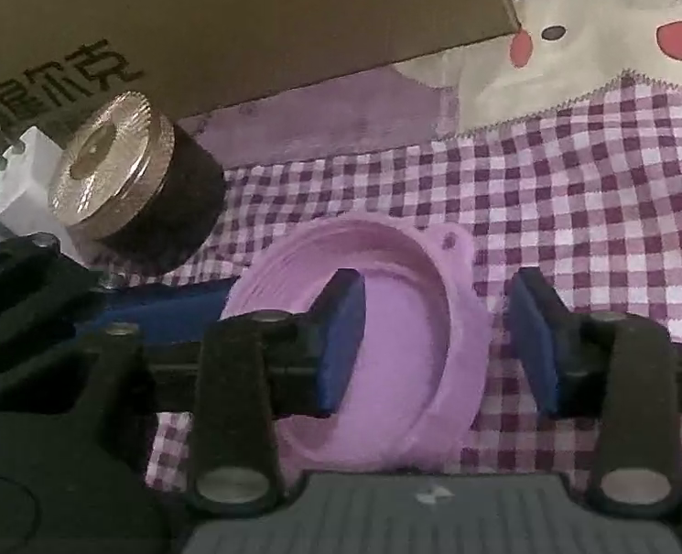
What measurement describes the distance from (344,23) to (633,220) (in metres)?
0.125

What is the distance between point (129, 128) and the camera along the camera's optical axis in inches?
9.57

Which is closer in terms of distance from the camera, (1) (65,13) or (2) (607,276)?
(2) (607,276)

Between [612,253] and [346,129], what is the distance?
0.114 meters

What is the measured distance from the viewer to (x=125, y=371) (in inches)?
3.49

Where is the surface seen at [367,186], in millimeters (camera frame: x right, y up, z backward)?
(9, 31, -230)

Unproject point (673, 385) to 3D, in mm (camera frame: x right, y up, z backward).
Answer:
(40, -15, -77)

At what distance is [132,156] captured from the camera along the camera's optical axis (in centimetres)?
23.7

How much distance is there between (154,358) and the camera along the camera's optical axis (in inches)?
3.93

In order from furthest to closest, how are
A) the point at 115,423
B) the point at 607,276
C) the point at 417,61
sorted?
the point at 417,61, the point at 607,276, the point at 115,423

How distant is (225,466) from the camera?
68 mm

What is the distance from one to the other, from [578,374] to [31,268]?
190 millimetres

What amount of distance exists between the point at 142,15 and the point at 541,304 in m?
0.201

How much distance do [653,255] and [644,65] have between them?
0.218 feet

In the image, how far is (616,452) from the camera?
6.5cm

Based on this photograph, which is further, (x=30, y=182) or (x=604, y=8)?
(x=30, y=182)

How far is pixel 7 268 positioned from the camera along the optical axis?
0.705 ft

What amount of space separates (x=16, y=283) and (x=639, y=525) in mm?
214

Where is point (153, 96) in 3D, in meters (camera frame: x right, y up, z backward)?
(-0.087, 0.078, -0.297)

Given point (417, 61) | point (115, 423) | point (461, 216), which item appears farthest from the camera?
point (417, 61)

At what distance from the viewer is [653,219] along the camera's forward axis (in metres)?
0.171

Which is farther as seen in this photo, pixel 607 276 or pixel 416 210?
pixel 416 210

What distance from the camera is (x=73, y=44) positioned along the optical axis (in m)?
0.271
